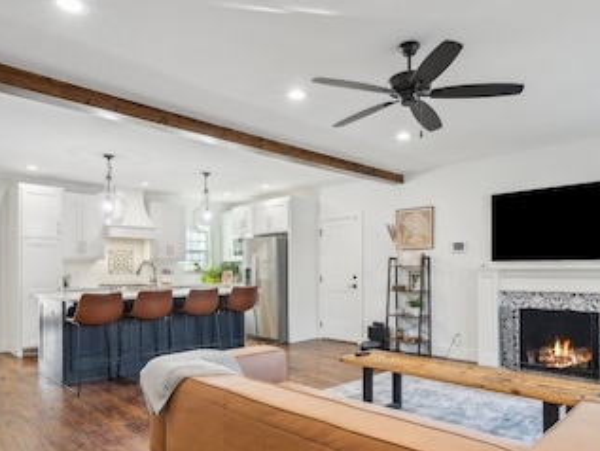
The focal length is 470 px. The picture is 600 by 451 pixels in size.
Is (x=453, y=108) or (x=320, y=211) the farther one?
(x=320, y=211)

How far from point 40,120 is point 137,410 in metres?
2.80

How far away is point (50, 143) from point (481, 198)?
5.10 meters

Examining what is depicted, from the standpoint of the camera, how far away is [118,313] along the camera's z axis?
4.73 meters

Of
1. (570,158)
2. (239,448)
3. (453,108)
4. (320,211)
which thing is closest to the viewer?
(239,448)

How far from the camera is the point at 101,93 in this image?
381cm

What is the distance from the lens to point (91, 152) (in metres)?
5.70

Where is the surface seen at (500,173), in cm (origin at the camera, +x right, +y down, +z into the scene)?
(249, -61, 574)

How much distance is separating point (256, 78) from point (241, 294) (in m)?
3.14

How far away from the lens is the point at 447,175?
634 centimetres

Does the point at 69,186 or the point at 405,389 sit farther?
the point at 69,186

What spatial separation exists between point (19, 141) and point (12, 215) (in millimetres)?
2110

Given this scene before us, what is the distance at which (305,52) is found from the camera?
3.11 m

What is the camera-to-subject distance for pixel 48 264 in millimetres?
6847

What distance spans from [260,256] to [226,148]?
2.83 meters

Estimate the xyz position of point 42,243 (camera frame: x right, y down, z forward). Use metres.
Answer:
(-3.68, 0.30, 6.81)

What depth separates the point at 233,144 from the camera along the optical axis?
16.0 feet

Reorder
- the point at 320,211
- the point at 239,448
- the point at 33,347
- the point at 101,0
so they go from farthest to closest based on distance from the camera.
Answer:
1. the point at 320,211
2. the point at 33,347
3. the point at 101,0
4. the point at 239,448

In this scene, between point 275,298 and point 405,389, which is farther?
point 275,298

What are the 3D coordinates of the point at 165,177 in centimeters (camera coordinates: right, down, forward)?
(-200, -68, 717)

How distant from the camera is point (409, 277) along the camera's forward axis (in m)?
6.65

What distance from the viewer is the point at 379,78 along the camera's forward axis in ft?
11.4

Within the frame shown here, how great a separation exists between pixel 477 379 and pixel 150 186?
6384 millimetres
